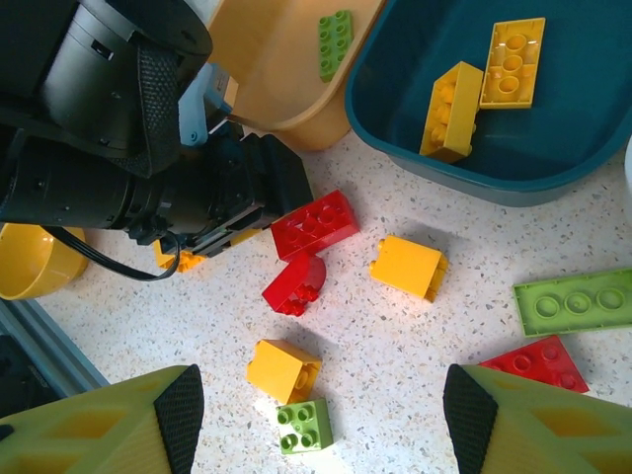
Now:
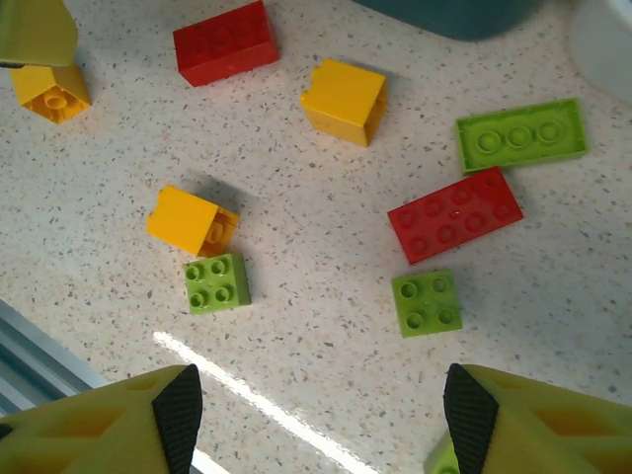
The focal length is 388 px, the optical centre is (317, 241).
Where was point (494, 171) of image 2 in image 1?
[553, 339]
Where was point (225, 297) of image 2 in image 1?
[310, 442]
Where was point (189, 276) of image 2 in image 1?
[280, 420]
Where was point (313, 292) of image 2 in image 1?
[388, 439]
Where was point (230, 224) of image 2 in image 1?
[314, 368]
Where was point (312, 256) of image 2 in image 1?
[386, 403]
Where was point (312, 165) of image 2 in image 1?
[383, 318]
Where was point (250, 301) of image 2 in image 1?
[332, 441]
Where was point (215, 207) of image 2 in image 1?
[302, 361]
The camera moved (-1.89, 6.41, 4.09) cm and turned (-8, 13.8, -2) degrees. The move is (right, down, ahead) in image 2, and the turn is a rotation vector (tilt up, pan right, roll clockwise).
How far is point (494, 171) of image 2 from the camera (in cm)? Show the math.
Match in image 1: (553, 339)
Lens distortion: small
Corrected for the turn = (553, 339) rotated by (8, -13.8, 2) degrees = (433, 281)
Parallax in y = 281 − 171 = 110 px
Pixels from centre = 281 − 241 = 40 px
Depth = (focal length × move down − pixels from centre × move ahead) / parallax = (388 × 6.41 − 40 × 4.09) / 110 = (2487.08 − 163.6) / 110 = 2323.48 / 110 = 21.1 cm
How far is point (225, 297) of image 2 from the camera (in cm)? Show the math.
Match in image 1: (310, 442)
Lens distortion: small
Corrected for the turn = (310, 442) rotated by (8, -13.8, 2) degrees = (211, 381)
Parallax in y = 381 − 297 = 84 px
Pixels from centre = 381 − 241 = 140 px
Depth = (focal length × move down − pixels from centre × move ahead) / parallax = (388 × 6.41 − 140 × 4.09) / 84 = (2487.08 − 572.6) / 84 = 1914.48 / 84 = 22.8 cm
